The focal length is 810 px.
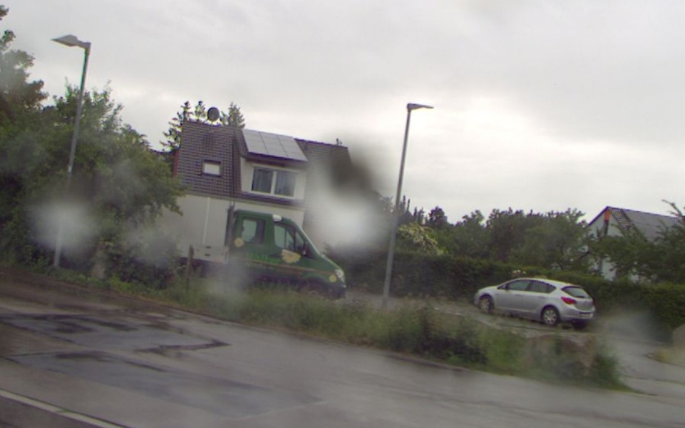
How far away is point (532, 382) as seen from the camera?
36.0 ft

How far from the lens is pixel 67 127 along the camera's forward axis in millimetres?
17435

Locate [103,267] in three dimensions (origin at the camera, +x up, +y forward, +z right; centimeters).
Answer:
(-101, 1549, -472)

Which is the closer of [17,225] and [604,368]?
[604,368]

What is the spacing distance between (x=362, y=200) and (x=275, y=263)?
21939 millimetres

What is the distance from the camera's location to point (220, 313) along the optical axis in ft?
42.5

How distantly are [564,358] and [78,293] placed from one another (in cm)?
877

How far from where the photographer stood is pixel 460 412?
7.15m

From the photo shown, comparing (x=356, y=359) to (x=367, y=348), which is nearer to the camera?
(x=356, y=359)

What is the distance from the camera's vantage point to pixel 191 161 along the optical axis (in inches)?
1647

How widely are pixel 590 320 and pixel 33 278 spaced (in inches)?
745

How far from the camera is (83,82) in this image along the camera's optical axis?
15.7m

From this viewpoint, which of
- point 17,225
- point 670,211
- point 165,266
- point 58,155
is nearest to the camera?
point 165,266

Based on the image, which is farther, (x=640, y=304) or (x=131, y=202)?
(x=640, y=304)

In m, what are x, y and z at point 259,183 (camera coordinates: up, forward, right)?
(1.47, 40.79, -4.26)

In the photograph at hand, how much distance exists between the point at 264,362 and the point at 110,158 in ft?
34.0

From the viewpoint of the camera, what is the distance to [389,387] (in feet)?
26.7

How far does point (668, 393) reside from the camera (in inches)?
463

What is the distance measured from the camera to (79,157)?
1629 cm

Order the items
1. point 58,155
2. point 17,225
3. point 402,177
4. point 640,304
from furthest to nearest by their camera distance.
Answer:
point 640,304 > point 402,177 > point 58,155 > point 17,225

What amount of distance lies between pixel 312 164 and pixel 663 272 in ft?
54.9

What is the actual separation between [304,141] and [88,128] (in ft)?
99.1

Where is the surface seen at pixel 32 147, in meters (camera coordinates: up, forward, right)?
(1.33, 16.41, -6.51)
